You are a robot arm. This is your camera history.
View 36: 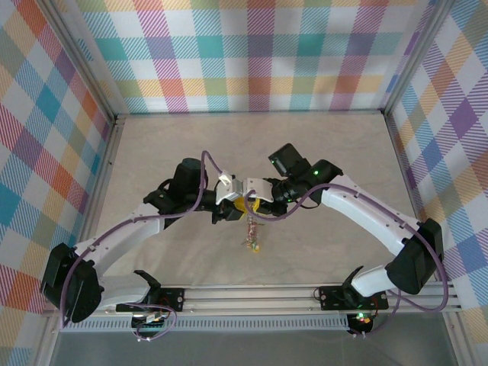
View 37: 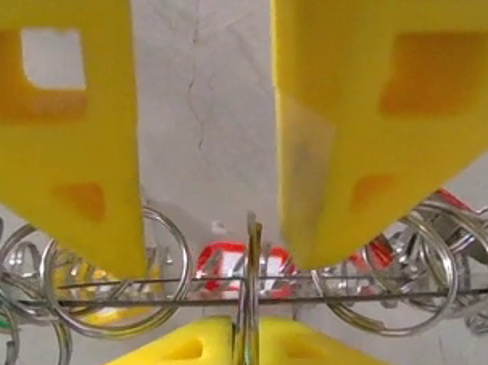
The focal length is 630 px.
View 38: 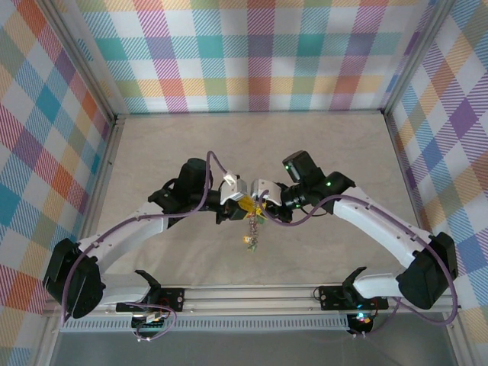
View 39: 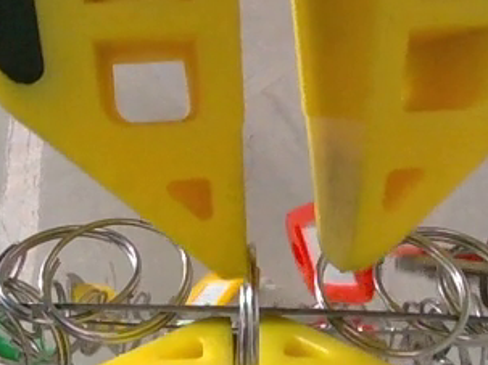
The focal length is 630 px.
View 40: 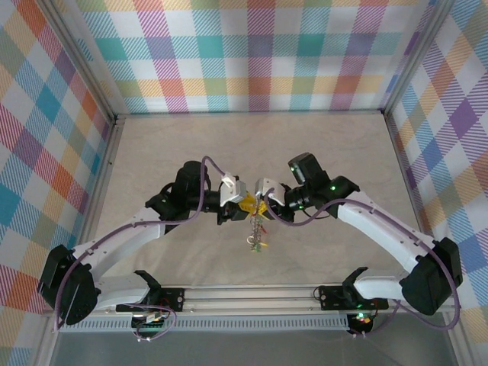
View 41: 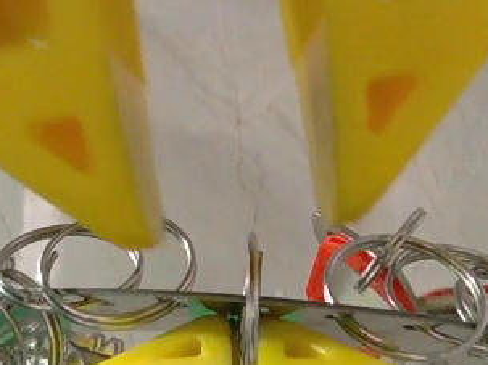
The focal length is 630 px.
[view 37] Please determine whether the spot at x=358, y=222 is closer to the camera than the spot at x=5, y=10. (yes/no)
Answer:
no
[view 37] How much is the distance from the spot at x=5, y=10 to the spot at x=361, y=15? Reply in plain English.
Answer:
Straight-line distance, the spot at x=5, y=10 to the spot at x=361, y=15: 3.1 cm.
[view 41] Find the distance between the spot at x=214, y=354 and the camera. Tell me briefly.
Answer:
The depth of the spot at x=214, y=354 is 8.2 cm.
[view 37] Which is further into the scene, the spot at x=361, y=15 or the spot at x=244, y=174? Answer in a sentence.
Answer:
Ranking the spot at x=361, y=15 and the spot at x=244, y=174 by depth, the farther comes out as the spot at x=244, y=174.
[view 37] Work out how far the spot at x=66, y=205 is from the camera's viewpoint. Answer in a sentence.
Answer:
Along the camera's viewing axis, the spot at x=66, y=205 is 6.5 cm out.
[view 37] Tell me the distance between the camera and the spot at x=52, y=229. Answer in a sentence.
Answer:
The camera sees the spot at x=52, y=229 at a depth of 6.6 cm.
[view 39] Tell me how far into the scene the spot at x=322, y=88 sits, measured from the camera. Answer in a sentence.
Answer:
From where the picture was taken, the spot at x=322, y=88 is about 9.0 cm away.
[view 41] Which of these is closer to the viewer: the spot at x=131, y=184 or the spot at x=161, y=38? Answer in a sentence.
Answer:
Between the spot at x=131, y=184 and the spot at x=161, y=38, the one that comes first in depth is the spot at x=131, y=184.
